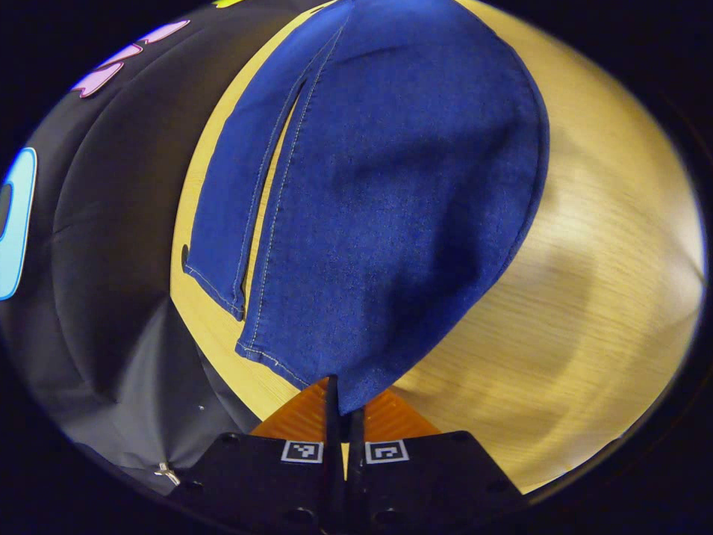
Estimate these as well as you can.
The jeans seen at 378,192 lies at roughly 0.13 m from the camera.
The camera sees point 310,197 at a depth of 0.15 m.
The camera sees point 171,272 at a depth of 0.37 m.
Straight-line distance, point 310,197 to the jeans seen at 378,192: 0.05 m.
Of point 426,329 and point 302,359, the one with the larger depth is point 302,359.
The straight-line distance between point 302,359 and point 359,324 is 0.06 m.
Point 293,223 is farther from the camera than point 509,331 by 0.07 m.
